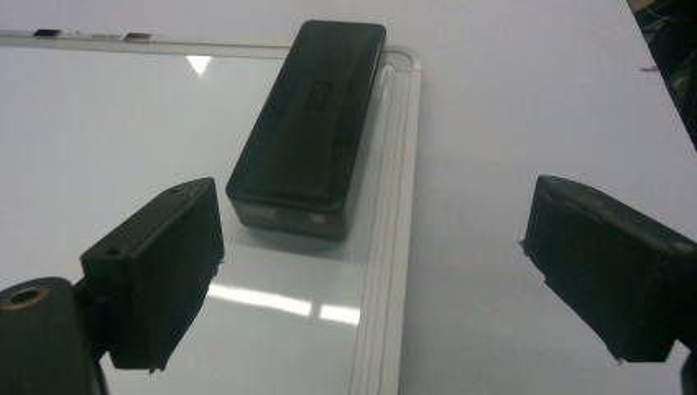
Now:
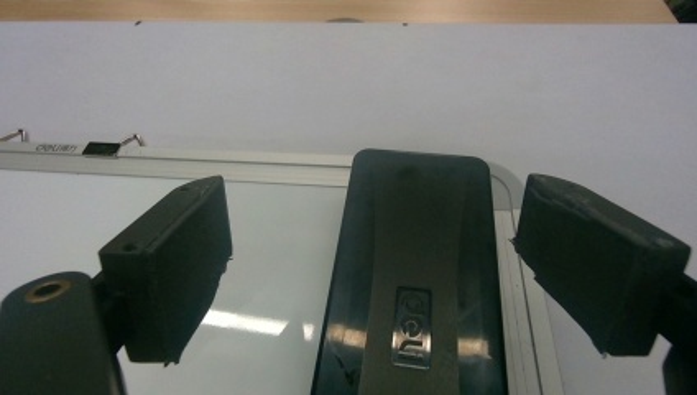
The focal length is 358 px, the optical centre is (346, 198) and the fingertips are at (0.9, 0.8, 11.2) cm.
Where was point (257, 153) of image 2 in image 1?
[246, 40]
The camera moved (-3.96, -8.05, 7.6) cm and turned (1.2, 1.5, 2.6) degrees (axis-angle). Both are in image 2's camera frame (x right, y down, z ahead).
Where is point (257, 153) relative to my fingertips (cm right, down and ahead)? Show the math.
Match in image 1: (246, 40)
Lens distortion: small
Without the rotation = (246, 40) rotated by (-1.2, -1.5, -2.6) degrees = (230, 53)
Disparity in y = 53 − 153 = -100 px
Pixels from centre = 53 − 198 = -145 px
Depth = (focal length × move down − pixels from centre × move ahead) / disparity = (358 × (-8.05) − (-145) × 7.6) / (-100) = (-2881.9 − (-1102)) / (-100) = -1779.9 / (-100) = 17.8 cm
Right of the camera = (x − centre x) × depth / focal length = (257 − 346) × 17.8 / 358 = -4.4 cm
Down from the camera = (y − centre y) × depth / focal length = (153 − 198) × 17.8 / 358 = -2.2 cm
From the fingertips = (right, down, depth) − fingertips = (-4.4, -2.2, 17.8) − (0.9, 0.8, 11.2) = (-5.3, -3.0, 6.6) cm
If I closed now, would that point be between the fingertips? no
